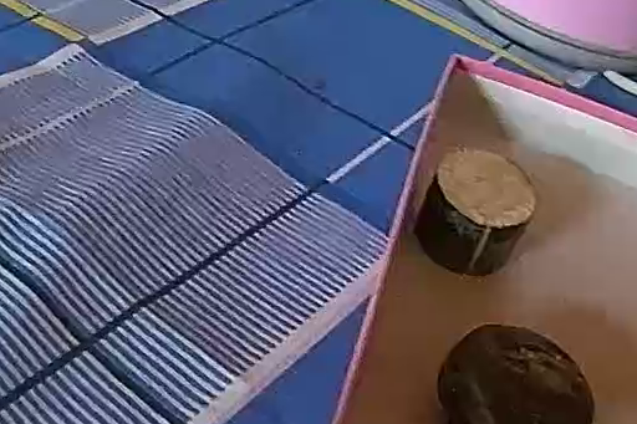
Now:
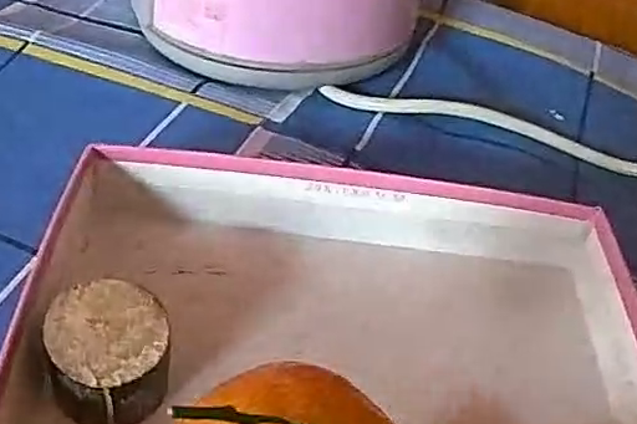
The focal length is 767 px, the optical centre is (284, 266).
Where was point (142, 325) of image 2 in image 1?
[516, 189]
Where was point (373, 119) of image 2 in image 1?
out of view
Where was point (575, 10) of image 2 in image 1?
out of view
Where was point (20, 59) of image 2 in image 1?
out of view
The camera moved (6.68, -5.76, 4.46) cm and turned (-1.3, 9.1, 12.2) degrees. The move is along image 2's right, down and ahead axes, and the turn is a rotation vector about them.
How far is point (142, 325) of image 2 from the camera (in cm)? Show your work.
In image 1: (516, 189)
Lens distortion: too large to triangulate
Estimated depth ≈ 20.4 cm
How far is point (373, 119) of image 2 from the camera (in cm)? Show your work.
In image 1: out of view, so can't triangulate
Estimated depth ≈ 33.5 cm
